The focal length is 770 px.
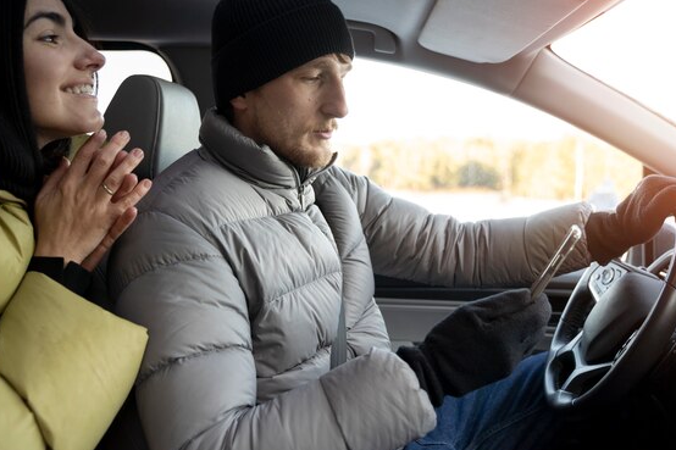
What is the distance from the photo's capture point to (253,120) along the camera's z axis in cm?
156

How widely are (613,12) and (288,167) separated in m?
0.96

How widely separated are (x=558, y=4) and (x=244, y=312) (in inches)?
41.4

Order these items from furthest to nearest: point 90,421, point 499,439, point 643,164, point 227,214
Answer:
1. point 643,164
2. point 499,439
3. point 227,214
4. point 90,421

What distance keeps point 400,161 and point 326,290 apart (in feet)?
4.25

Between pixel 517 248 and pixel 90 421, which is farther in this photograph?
pixel 517 248

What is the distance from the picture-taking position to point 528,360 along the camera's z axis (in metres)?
1.84

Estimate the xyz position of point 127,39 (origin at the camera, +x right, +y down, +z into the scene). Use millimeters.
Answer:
(-658, -580, 2417)

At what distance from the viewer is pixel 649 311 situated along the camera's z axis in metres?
1.42

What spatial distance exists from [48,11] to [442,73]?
1221 millimetres

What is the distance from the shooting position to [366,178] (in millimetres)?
1924

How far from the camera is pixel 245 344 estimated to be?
122 centimetres

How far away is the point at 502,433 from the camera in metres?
1.65

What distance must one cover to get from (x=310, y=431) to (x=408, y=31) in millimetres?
1387

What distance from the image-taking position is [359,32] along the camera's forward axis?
88.9 inches

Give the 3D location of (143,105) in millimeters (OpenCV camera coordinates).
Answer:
(-431, -265, 1715)

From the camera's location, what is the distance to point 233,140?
4.73ft

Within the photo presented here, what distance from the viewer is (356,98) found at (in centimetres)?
229

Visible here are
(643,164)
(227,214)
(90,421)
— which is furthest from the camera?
(643,164)

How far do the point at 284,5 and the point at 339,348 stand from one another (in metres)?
0.66

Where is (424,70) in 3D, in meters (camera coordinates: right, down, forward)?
(0.25, -0.46, 2.27)

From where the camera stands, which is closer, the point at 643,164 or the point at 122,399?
the point at 122,399

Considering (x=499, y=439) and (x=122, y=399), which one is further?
(x=499, y=439)
